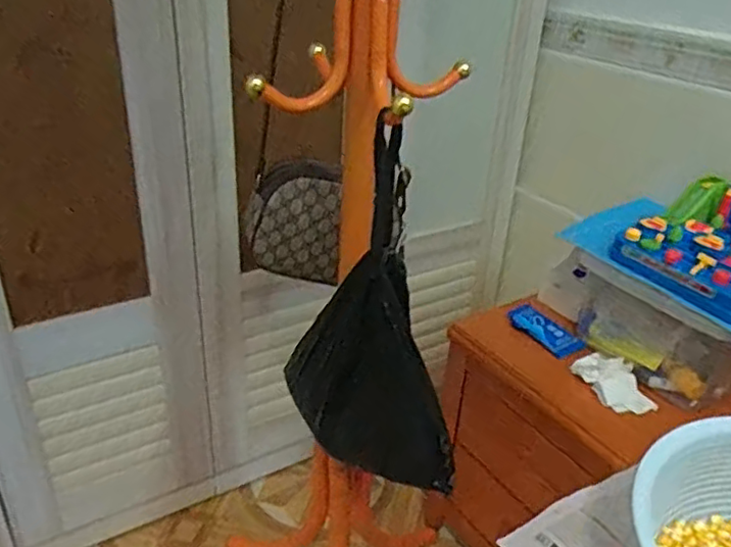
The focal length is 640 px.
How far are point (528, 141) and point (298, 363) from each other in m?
0.797

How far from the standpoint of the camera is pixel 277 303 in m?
1.238

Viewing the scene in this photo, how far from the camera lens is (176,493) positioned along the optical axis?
1289mm

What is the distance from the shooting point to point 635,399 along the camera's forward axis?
0.903 m

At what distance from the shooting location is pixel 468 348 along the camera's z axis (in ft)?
3.524

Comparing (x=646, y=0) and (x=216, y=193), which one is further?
(x=646, y=0)

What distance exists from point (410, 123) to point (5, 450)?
916 mm

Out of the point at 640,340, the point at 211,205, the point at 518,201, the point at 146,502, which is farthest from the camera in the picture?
the point at 518,201

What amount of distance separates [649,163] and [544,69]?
1.156ft

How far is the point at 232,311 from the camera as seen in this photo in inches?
46.93

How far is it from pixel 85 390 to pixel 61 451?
13.7 cm

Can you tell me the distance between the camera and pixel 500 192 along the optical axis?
1.409 m

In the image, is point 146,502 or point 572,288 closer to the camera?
point 572,288

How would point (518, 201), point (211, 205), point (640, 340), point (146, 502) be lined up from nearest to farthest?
point (640, 340), point (211, 205), point (146, 502), point (518, 201)

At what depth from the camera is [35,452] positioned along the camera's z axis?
111.7 cm

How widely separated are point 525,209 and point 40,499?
113.3 cm

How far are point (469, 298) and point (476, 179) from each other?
0.297 meters

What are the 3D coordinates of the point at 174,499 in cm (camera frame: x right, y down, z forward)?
(-38.6, 45.6, 129.2)

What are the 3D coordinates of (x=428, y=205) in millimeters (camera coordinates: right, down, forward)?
(130, -140, 1324)

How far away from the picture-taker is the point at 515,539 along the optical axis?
56.1 cm

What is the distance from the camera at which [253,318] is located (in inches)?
48.35

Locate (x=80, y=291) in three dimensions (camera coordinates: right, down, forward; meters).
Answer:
(-0.446, 0.028, 1.001)

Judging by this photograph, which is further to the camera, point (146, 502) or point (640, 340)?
point (146, 502)
